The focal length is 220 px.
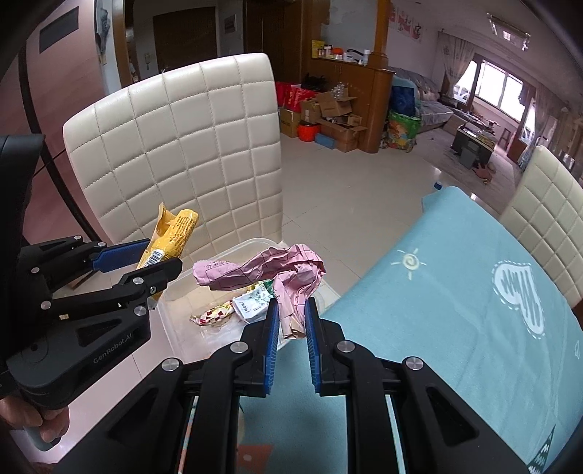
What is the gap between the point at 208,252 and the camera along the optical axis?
0.517 m

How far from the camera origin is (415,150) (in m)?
2.199

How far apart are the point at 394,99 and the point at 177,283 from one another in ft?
8.705

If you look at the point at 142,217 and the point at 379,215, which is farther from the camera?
the point at 379,215

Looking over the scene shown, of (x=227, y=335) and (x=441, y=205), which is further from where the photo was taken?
(x=227, y=335)

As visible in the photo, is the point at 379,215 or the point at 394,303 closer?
the point at 394,303

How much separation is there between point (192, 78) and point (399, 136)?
238.9 cm

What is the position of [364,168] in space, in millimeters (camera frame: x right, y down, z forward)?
(642, -704, 1819)

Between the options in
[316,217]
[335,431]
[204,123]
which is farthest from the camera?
[316,217]

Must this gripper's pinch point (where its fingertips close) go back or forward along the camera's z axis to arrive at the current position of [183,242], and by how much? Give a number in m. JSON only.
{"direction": "forward", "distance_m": 0.034}

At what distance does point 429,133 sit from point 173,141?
368.4 cm

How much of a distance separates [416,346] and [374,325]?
0.052 meters

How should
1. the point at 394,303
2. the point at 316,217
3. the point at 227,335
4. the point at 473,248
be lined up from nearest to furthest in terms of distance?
1. the point at 394,303
2. the point at 473,248
3. the point at 227,335
4. the point at 316,217

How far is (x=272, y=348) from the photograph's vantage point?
0.079 meters

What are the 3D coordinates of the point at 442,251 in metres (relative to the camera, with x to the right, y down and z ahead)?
(0.211, 0.004, 0.263)

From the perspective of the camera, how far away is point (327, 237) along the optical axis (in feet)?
4.299

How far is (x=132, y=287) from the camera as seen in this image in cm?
10.4

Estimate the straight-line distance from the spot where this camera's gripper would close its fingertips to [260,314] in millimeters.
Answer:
349

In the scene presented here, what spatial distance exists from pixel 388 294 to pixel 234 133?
0.365m

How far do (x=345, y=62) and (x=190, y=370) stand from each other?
237.4cm

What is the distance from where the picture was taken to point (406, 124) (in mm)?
1895

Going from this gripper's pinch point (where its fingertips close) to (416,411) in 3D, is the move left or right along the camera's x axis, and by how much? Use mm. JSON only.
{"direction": "right", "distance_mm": 33}

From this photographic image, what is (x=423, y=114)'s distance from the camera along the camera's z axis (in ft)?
7.311

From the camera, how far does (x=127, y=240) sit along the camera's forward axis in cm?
34.3

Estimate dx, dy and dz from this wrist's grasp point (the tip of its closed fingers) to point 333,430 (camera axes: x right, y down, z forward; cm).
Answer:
(3.4, 11.7, 1.1)

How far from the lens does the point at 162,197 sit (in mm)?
357

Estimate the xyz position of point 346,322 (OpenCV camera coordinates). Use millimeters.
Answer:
(54, 72, 206)
